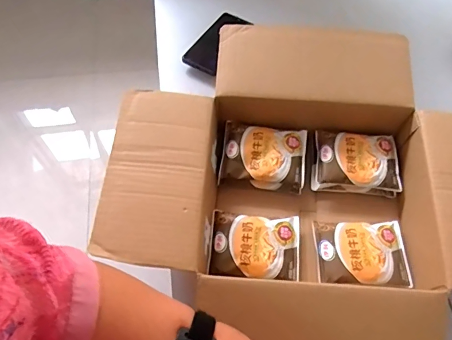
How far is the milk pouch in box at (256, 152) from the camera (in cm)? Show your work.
Opposite edges: (222, 152), (305, 162)
Real size ≈ 13.4 cm
Apparent size = √((305 - 222)² + (162 - 152)²) = 84 px
Focal length ≈ 410 px
Distance from the camera = focal length × real size / apparent size = 410 × 13.4 / 84 = 65.4 cm
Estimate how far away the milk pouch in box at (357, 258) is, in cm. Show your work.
Opposite edges: (316, 254), (406, 254)
Real size ≈ 13.2 cm
Apparent size = 406 - 316 = 90 px
Distance from the camera = focal length × real size / apparent size = 410 × 13.2 / 90 = 60.1 cm
